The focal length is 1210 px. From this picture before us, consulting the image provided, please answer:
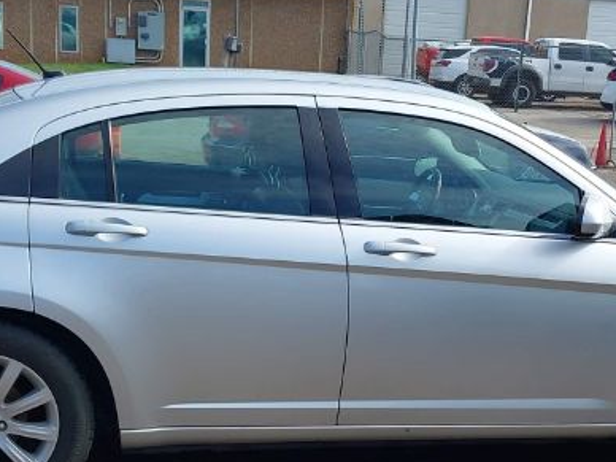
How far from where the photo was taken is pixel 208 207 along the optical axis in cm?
465

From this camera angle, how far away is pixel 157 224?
455 centimetres

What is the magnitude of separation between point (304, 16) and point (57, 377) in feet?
120

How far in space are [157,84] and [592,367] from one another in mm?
2095

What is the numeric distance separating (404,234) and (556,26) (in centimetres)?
4433

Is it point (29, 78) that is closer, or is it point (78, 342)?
point (78, 342)

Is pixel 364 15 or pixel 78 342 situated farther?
pixel 364 15

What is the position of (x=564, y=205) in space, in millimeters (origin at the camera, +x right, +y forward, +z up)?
(1044, 4953, 102)

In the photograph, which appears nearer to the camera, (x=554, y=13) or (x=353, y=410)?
(x=353, y=410)

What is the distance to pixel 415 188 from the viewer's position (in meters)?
4.86

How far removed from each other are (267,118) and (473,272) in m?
1.02

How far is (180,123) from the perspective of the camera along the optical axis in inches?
187

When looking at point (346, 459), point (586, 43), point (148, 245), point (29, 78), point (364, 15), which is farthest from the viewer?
point (364, 15)

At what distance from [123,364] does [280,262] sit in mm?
706

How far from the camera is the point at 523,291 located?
189 inches

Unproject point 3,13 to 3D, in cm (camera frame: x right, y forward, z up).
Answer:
(-986, 3934, 704)

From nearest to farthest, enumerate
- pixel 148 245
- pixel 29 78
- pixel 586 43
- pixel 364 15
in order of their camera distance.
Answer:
pixel 148 245
pixel 29 78
pixel 586 43
pixel 364 15

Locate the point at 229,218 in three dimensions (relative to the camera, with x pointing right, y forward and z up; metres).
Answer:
(-0.30, 4.62, 0.05)

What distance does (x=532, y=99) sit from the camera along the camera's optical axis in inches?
1283

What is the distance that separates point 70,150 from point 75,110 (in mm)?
175

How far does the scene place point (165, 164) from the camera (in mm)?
4710

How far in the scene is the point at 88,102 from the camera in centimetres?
474

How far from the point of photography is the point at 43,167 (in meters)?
4.59
